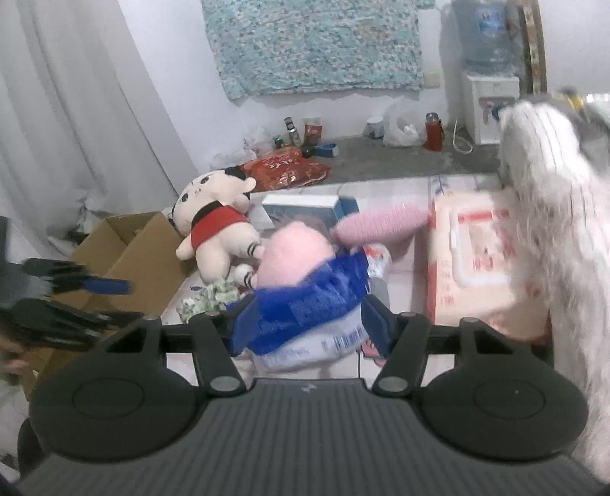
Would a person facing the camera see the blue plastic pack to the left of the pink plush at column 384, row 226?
No
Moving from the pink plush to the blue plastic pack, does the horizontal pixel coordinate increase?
No
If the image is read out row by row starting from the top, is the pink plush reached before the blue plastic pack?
Yes
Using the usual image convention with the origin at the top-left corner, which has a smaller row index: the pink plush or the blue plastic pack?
The pink plush
